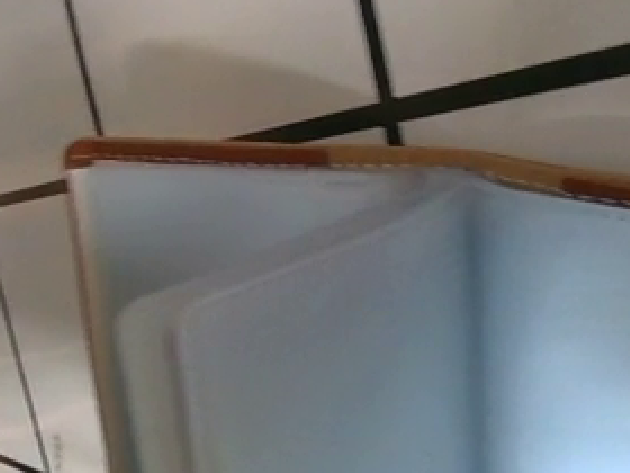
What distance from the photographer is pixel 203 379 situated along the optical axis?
0.099 meters

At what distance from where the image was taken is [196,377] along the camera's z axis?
99mm

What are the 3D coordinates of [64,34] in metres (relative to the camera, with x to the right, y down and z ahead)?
(-0.063, -0.051, 0.222)

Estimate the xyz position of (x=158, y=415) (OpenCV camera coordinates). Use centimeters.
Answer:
(-1.8, 2.1, 10.1)

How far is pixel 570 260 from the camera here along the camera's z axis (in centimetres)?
12.2

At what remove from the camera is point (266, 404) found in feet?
0.344

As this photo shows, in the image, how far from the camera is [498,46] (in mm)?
128

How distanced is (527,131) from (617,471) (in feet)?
0.160

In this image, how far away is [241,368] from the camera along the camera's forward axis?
0.333 ft

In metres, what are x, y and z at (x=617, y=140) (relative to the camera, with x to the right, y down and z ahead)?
(0.039, -0.012, 0.117)

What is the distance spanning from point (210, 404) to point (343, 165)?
0.061 m

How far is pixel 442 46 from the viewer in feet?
0.443

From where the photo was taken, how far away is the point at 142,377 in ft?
0.331

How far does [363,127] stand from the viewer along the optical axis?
0.151m

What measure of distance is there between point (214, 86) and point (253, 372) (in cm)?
9.1

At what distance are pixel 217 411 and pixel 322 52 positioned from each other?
7.6cm

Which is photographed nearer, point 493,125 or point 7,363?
point 493,125

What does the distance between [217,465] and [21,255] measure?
0.198 meters

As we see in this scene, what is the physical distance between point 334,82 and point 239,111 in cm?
2.9
